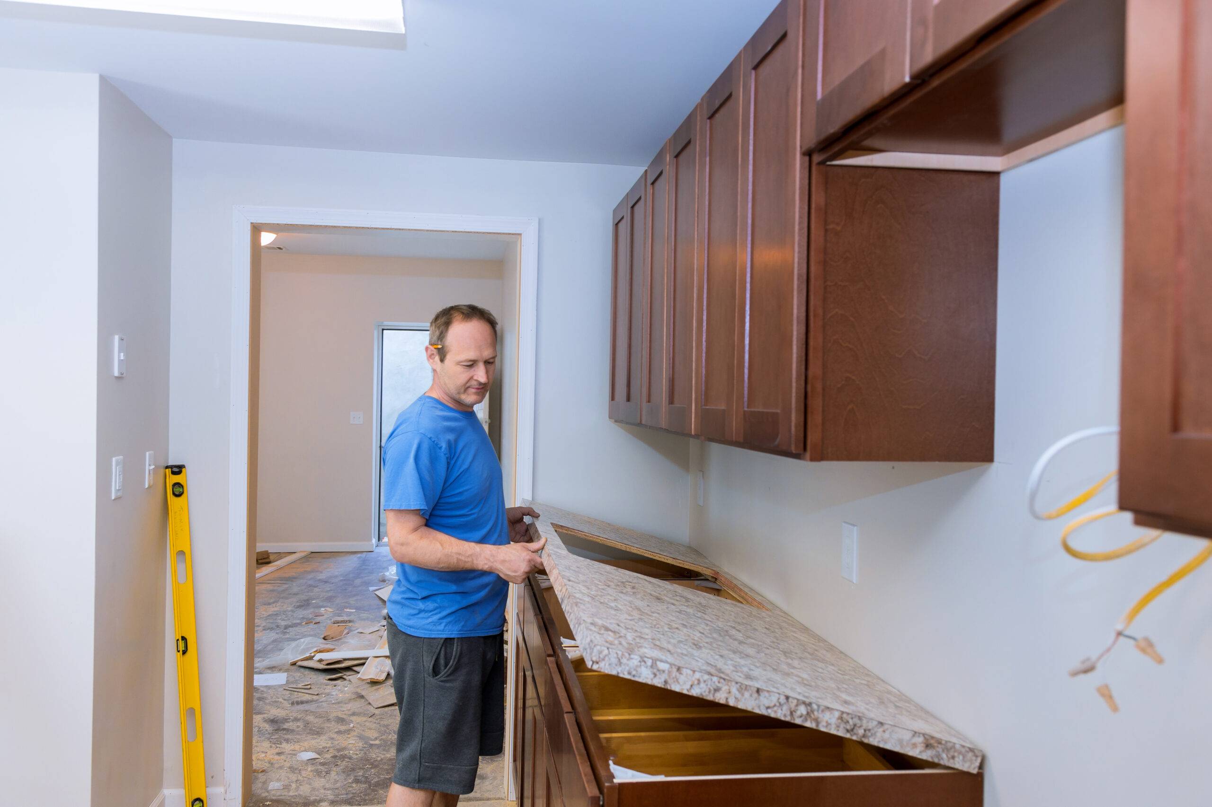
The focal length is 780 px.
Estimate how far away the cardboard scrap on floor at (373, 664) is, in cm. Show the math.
Edge pixels: (386, 634), (357, 679)
Physical size ~ 28.5 cm
Size in pixels = sqrt((386 - 357)**2 + (679 - 634)**2) = 54 px
Depth = focal length * physical size / size in pixels = 780 * 28.5 / 54 = 411.7 cm
